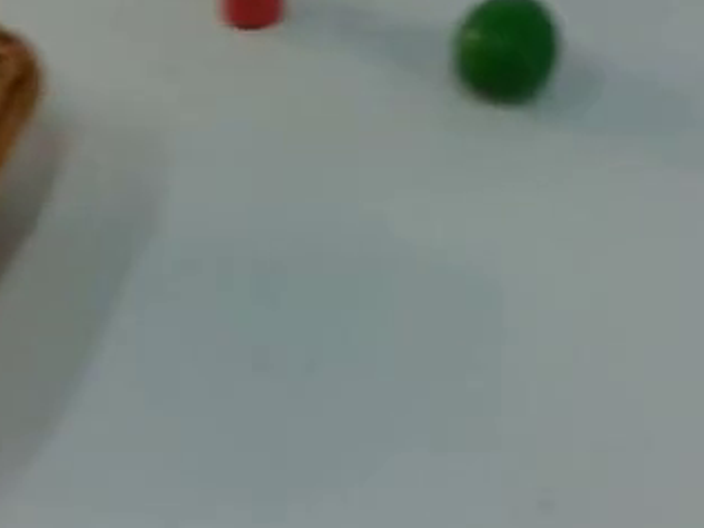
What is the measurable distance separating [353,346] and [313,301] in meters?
0.026

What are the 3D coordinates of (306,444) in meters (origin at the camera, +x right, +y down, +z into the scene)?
(-0.015, 0.061, 0.457)

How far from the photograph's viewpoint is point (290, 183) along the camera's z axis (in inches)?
21.33

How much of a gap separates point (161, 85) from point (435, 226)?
0.467ft

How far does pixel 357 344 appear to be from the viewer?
486 millimetres

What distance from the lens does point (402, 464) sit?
45.1 centimetres

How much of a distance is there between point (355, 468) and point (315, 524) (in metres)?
0.025

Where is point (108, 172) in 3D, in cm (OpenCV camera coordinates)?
(-9.9, -3.7, 54.7)

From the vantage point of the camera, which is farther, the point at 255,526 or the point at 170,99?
the point at 170,99

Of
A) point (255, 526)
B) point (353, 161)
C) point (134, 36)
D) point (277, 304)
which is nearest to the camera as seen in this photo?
point (255, 526)

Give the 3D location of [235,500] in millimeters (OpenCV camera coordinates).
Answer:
(-38, 77, 442)

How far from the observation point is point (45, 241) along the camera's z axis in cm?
52.1

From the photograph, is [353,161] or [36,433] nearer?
[36,433]

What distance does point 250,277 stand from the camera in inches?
19.98

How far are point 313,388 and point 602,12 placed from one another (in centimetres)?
24.3

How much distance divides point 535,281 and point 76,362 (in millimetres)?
170

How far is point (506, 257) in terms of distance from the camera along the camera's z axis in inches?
20.19

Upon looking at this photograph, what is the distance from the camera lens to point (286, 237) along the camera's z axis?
1.710 feet

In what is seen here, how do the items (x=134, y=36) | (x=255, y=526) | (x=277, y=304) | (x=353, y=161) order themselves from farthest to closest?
(x=134, y=36)
(x=353, y=161)
(x=277, y=304)
(x=255, y=526)

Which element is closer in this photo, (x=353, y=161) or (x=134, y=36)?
(x=353, y=161)

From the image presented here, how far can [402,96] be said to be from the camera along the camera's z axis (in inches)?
22.66

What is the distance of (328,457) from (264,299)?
74mm

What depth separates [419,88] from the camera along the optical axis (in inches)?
22.83
